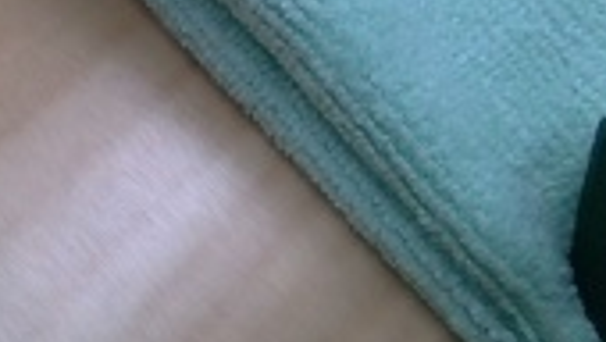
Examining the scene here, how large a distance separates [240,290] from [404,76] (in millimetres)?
33

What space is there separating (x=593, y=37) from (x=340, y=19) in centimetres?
3.3

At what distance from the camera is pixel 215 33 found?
101 millimetres

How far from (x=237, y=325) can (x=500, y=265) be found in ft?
0.104

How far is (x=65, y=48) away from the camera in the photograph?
10.8cm

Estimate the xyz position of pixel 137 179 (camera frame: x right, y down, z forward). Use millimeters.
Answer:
(-22, 1, 102)

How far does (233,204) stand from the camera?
0.340 ft

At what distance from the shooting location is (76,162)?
10.1 centimetres

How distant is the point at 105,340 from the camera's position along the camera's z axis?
0.092 meters

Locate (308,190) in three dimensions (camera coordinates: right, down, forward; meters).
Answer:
(0.000, 0.003, 0.106)

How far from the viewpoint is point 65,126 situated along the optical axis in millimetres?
103

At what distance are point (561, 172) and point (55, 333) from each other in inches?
2.47

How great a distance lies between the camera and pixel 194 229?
0.331ft

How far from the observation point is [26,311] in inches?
3.60

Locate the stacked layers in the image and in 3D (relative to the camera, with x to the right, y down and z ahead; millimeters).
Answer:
[404, 94], at (11, -9, 92)
